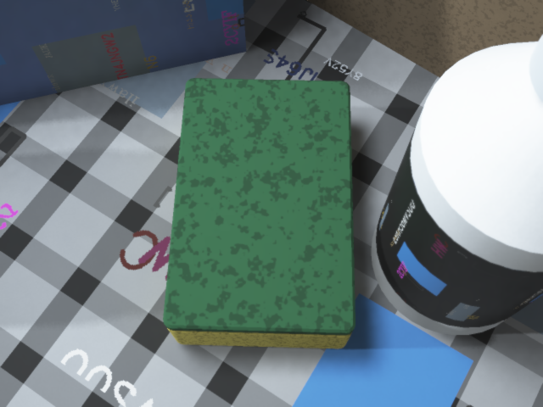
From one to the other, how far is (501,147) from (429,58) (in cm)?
15.6

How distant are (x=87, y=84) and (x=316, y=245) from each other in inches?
5.72

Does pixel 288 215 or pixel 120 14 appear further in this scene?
pixel 120 14

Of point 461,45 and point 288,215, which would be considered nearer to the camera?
point 288,215

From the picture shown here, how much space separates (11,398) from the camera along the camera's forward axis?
25.4cm

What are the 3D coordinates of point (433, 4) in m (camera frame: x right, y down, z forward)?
(0.070, -0.086, 0.278)

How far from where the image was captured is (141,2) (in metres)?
0.269

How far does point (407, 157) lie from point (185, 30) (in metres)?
0.139

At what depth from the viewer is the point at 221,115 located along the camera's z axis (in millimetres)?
266

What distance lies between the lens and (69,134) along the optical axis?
0.302 meters

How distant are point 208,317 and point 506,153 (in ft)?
0.400

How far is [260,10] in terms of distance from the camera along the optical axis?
33.0 cm

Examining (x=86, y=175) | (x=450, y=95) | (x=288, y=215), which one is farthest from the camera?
(x=86, y=175)

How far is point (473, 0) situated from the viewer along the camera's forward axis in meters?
0.261

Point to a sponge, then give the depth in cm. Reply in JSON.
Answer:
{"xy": [263, 215], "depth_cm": 24.8}

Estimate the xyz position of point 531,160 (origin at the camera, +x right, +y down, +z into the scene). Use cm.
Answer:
(6.4, -1.1, 15.8)

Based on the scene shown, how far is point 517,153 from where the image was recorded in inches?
6.27

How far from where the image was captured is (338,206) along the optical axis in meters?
0.250
